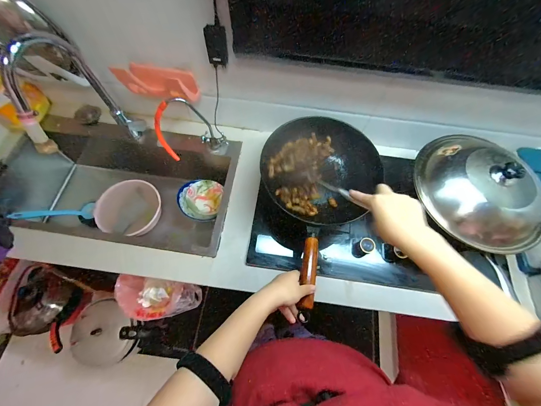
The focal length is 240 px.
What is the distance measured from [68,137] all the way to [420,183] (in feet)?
4.353

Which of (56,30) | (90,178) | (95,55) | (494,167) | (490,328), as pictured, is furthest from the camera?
(90,178)

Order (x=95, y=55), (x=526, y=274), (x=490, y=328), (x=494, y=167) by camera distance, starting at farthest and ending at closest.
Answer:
(x=95, y=55) → (x=526, y=274) → (x=494, y=167) → (x=490, y=328)

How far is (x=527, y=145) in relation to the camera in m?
0.857

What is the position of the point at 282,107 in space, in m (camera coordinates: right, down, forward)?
(0.043, -0.346, 0.878)

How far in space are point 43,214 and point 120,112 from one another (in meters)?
0.523

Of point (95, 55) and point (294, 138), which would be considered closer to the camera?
point (294, 138)

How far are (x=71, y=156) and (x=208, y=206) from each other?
2.142 ft

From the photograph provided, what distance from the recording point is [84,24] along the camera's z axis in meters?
0.787

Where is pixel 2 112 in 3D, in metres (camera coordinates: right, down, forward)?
(-0.926, -0.314, 0.837)

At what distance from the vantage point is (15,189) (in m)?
0.875

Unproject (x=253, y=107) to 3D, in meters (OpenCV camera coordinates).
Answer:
(-0.059, -0.339, 0.861)

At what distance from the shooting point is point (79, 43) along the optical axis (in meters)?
0.795

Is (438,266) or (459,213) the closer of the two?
(438,266)

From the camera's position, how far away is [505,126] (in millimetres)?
853

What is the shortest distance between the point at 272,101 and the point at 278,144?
0.758 ft

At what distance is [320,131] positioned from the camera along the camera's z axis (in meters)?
0.726

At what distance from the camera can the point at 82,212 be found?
1023mm

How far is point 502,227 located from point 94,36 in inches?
53.05

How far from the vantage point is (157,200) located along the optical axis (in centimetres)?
96.7

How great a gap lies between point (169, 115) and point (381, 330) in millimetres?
1575

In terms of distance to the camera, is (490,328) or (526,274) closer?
(490,328)

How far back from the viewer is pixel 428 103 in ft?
3.004
